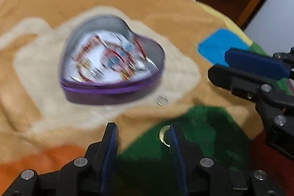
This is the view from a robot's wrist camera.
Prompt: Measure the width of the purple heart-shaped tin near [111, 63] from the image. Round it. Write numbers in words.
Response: ten centimetres

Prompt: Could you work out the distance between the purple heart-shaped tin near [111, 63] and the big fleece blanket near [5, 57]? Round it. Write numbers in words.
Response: thirteen centimetres

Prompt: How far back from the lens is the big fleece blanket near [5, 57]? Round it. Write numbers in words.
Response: sixteen centimetres

